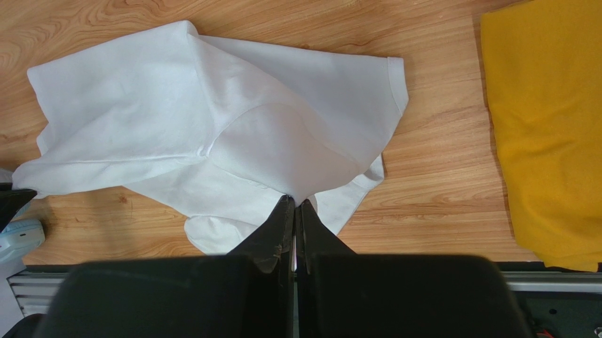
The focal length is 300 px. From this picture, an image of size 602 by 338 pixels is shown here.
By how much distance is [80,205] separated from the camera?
1.702 ft

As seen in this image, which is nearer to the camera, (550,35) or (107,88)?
(550,35)

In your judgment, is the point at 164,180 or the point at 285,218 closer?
the point at 285,218

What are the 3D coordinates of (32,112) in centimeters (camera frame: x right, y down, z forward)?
(-43.6, -9.2, 49.5)

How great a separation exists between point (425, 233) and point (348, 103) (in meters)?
0.166

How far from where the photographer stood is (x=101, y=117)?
0.406 metres

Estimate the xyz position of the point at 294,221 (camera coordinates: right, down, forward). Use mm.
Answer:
(-1, 20, 111)

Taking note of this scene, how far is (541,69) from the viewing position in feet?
0.763

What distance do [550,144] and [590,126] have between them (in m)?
0.027

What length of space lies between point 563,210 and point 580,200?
0.014 meters

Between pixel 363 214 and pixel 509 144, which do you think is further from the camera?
pixel 363 214

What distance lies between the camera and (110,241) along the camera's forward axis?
51.9cm

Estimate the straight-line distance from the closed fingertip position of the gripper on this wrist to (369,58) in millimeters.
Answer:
207

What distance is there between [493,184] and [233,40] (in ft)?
1.034

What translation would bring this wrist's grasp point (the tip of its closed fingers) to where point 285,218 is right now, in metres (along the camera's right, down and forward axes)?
(-0.003, 0.001, -0.039)

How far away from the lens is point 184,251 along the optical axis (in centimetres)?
46.5

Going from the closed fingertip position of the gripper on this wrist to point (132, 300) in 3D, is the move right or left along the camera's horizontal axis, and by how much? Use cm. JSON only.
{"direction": "left", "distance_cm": 1.7}

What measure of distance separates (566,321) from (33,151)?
2.572ft

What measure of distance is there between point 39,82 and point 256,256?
0.549m

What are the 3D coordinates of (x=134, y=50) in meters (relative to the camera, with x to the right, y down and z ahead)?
(-0.206, -0.149, 0.381)

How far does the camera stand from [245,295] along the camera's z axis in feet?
0.124

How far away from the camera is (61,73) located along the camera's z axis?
43.2cm

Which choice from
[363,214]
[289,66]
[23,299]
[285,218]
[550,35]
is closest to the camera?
[285,218]

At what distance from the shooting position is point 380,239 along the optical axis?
354 mm

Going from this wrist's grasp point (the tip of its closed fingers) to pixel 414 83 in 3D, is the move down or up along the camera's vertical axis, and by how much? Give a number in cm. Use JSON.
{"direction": "up", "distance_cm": 10.0}

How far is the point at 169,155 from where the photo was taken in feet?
1.225

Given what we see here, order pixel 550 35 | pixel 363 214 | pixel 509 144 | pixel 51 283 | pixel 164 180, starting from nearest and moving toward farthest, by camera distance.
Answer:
pixel 550 35 < pixel 509 144 < pixel 363 214 < pixel 164 180 < pixel 51 283
